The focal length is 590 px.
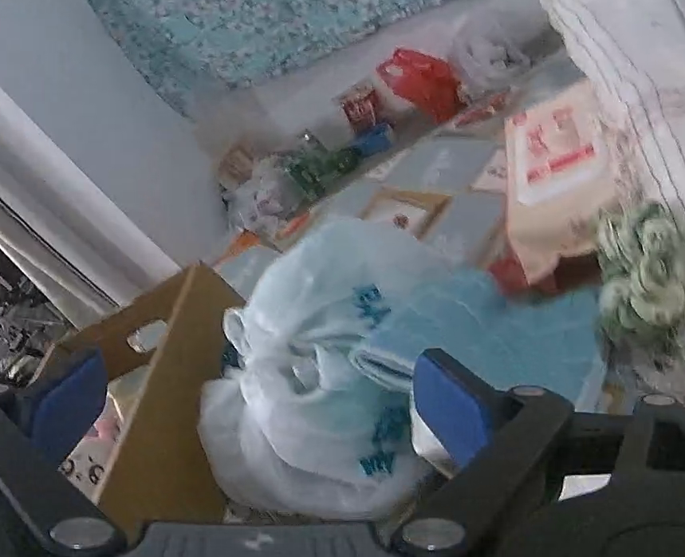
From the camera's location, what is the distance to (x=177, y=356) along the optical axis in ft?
1.725

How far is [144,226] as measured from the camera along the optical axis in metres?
1.929

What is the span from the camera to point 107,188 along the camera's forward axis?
1858 mm

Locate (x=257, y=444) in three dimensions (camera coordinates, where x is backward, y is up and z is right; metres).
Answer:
(-0.385, -0.111, -0.055)

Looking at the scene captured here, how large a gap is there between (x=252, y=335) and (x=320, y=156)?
1675mm

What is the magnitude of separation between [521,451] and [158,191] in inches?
80.62

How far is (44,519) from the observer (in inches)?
2.27

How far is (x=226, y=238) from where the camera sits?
2.146 meters

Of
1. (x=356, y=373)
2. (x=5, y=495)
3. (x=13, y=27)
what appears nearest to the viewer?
(x=5, y=495)

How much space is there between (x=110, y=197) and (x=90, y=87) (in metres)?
0.394

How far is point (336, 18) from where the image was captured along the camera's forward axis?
1728 mm

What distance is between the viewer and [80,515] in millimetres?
59

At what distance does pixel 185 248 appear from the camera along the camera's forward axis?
202.9 cm

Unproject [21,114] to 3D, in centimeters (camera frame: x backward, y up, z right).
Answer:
(-161.0, 50.7, -99.2)

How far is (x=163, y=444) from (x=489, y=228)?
34.4 centimetres

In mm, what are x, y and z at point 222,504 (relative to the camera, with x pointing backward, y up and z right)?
(-482, -197, -99)

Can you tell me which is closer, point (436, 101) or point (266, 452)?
point (266, 452)

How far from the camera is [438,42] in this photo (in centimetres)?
177.4

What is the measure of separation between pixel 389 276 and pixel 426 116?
1589mm

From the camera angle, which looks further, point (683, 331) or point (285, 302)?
point (285, 302)

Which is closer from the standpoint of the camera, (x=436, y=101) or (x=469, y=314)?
(x=469, y=314)

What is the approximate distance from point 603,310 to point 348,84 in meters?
1.706

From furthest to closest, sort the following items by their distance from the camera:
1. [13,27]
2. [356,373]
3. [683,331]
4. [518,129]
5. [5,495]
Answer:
[13,27] > [518,129] > [356,373] > [683,331] > [5,495]
